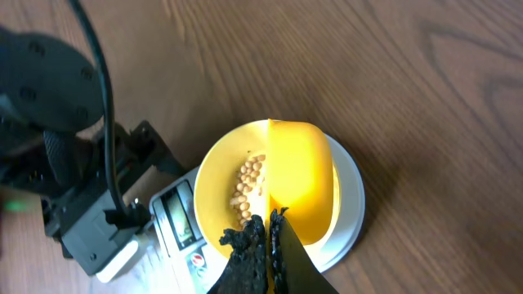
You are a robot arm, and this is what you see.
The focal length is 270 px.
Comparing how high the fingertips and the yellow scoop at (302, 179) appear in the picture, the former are lower.
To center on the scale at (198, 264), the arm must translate left.
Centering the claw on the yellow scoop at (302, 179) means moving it 2cm to the right and 1cm up.
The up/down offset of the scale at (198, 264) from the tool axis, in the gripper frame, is 15cm down.
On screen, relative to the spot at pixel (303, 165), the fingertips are lower.
